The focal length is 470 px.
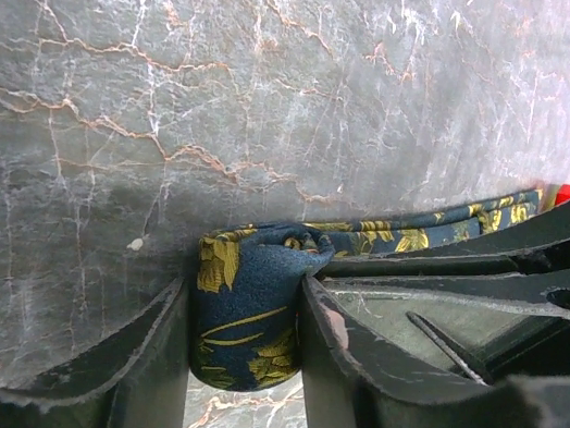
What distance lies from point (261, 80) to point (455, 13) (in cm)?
15.8

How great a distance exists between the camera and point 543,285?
0.511 feet

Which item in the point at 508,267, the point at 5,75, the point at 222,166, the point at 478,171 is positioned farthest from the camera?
the point at 478,171

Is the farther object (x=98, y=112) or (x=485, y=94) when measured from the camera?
(x=485, y=94)

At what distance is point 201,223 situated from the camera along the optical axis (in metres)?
0.15

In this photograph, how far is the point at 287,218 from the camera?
0.19 m

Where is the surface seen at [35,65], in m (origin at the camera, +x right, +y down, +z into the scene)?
(-0.054, -0.032, 0.099)

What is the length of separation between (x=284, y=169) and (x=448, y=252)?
2.63 inches

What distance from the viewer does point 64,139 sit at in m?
0.11

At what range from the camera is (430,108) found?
266mm

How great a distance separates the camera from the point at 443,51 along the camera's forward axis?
0.26m

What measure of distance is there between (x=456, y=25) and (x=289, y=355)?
0.21 metres

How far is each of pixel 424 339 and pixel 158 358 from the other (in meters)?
0.11

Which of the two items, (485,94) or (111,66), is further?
(485,94)

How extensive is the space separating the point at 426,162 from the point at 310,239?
141 mm

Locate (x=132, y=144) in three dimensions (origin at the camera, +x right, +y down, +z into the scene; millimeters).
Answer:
(-41, -18, 122)

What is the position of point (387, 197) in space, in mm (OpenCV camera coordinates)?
(53, -8, 252)

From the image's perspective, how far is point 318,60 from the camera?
0.18m

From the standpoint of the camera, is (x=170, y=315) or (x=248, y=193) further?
(x=248, y=193)

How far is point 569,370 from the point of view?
15.9 centimetres

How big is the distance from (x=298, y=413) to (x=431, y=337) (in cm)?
10.3

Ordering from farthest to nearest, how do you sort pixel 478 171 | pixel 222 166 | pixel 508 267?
pixel 478 171 > pixel 508 267 > pixel 222 166

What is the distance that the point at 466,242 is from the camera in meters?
0.18
